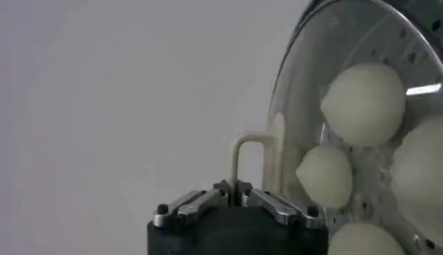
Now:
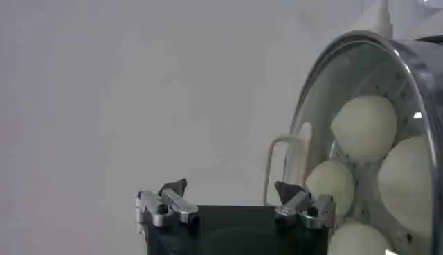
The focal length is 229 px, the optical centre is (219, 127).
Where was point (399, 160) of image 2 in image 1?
[421, 154]
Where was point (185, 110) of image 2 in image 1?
[159, 97]
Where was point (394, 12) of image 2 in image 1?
out of view
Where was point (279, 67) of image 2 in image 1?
[260, 39]
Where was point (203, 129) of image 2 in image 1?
[180, 117]
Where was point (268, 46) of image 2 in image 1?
[245, 15]
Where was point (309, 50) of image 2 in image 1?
[292, 17]
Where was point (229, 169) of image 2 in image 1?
[214, 157]
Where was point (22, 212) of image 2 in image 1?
out of view
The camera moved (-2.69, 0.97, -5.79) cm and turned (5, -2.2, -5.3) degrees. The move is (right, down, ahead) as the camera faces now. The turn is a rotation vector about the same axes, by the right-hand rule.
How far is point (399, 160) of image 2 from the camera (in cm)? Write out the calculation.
Same point in image 1: (421, 154)
Lens distortion: small
Without the rotation = (421, 154) rotated by (-5, 2.2, 5.3) degrees = (437, 196)
Shift in x = 437 - 399 = 38 px
Pixels from centre = 437 - 219 = 218 px
Depth = (focal length * move right - pixels from centre * move ahead) / shift = (229 * (-2.69) - 218 * (-5.79)) / 38 = (-616.01 - (-1262.22)) / 38 = 646.21 / 38 = 17.0 cm
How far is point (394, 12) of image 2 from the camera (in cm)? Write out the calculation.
Same point in image 1: out of view, so can't triangulate
Estimated depth ~ 47.7 cm
